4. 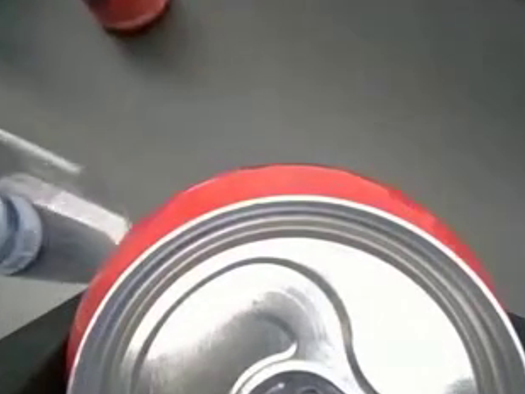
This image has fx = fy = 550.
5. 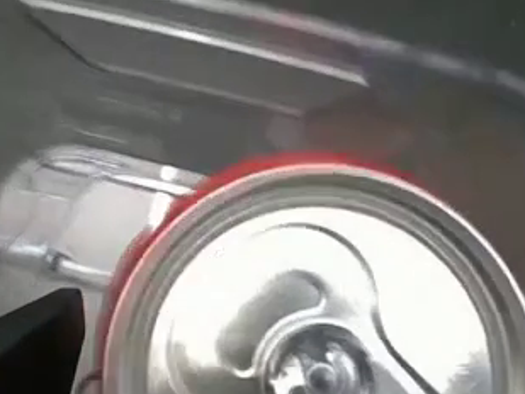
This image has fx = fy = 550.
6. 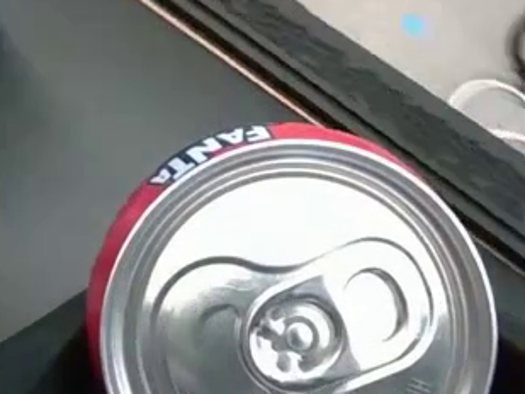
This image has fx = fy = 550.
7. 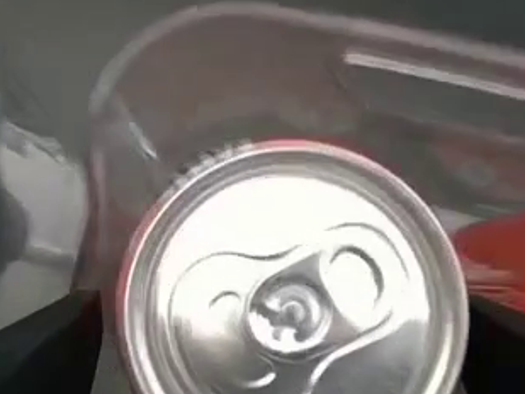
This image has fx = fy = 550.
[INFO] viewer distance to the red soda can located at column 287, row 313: 3 inches
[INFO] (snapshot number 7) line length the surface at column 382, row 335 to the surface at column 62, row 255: 7 inches
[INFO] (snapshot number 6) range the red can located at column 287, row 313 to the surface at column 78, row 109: 14 inches
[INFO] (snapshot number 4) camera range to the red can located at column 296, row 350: 3 inches
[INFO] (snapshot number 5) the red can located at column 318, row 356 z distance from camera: 3 inches
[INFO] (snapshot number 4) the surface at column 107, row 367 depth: 3 inches
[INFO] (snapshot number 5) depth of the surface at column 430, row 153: 8 inches
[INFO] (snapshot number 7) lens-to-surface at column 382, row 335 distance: 3 inches
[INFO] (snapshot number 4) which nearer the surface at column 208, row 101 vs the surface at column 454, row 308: the surface at column 454, row 308
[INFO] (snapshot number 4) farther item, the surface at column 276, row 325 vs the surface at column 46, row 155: the surface at column 46, row 155
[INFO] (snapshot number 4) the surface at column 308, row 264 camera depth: 3 inches
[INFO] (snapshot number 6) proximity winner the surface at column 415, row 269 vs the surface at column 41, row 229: the surface at column 415, row 269
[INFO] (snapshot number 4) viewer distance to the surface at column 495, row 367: 3 inches
